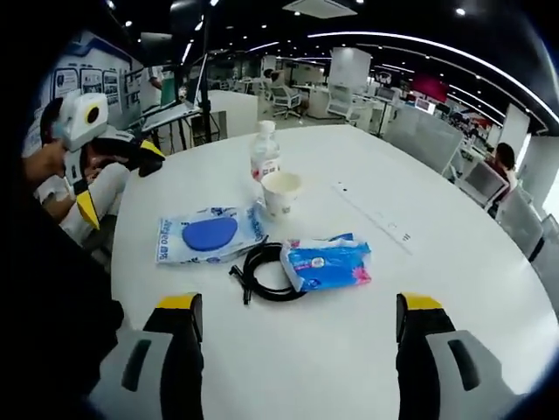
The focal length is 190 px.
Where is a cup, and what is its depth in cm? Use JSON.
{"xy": [280, 185], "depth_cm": 34.0}
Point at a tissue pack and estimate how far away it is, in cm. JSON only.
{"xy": [315, 264], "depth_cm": 25.8}
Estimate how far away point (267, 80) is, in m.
3.366
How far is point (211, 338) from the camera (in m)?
0.196
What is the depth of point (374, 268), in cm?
31.2
